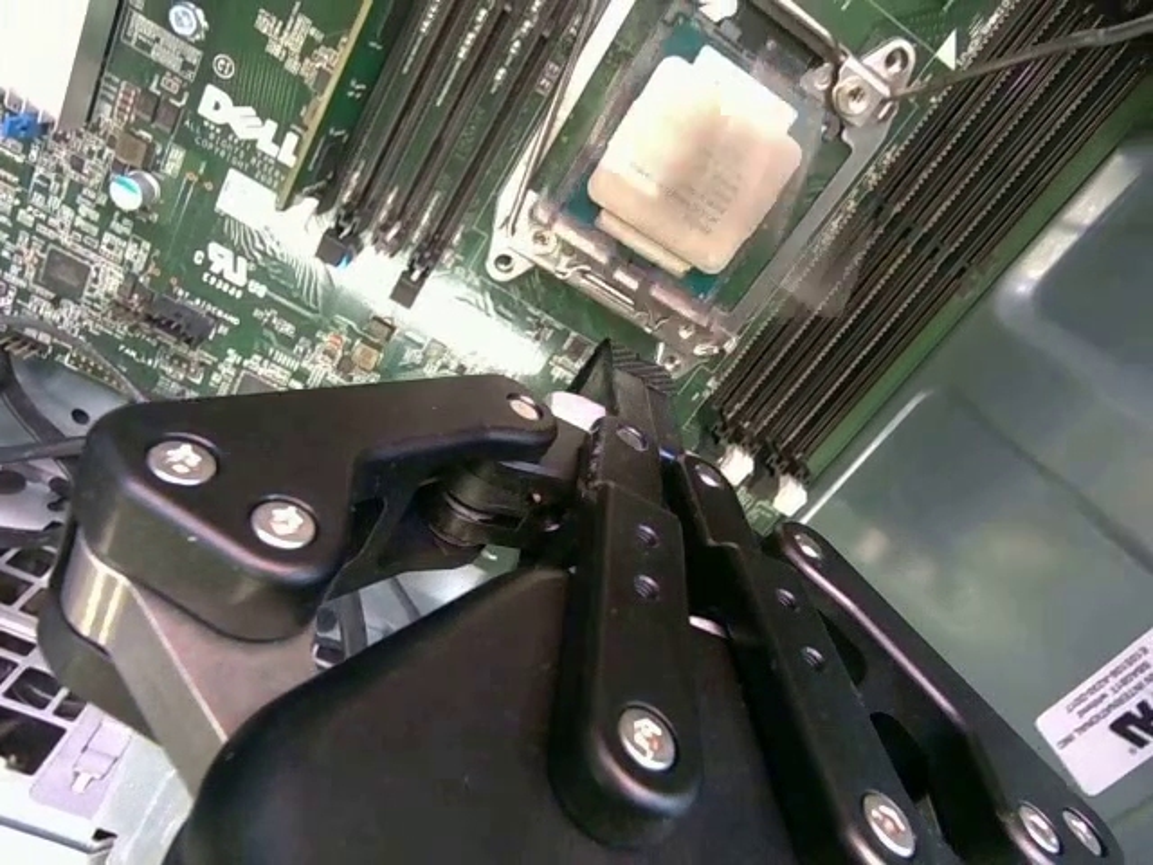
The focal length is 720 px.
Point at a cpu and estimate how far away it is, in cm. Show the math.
Pixel: (694, 163)
Opposite edges: (648, 237), (753, 79)
Apparent size = √((753 - 648)² + (237 - 79)²) = 190 px
Actual size ≈ 4.4 cm
Distance = focal length × actual size / apparent size = 720 × 4.4 / 190 = 16.7 cm
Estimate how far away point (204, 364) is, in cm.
21.1
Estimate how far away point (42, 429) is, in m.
0.212
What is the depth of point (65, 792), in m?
0.183
